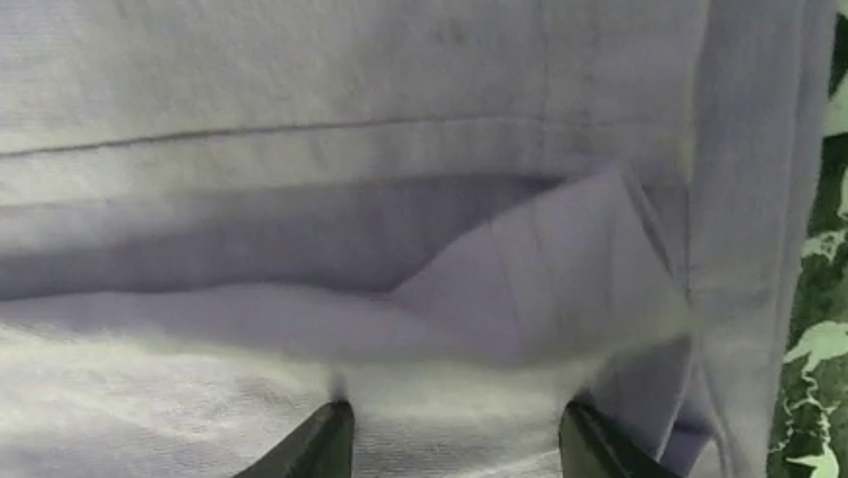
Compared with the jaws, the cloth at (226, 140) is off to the left.
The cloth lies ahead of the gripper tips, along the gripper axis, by 0.5 inches.
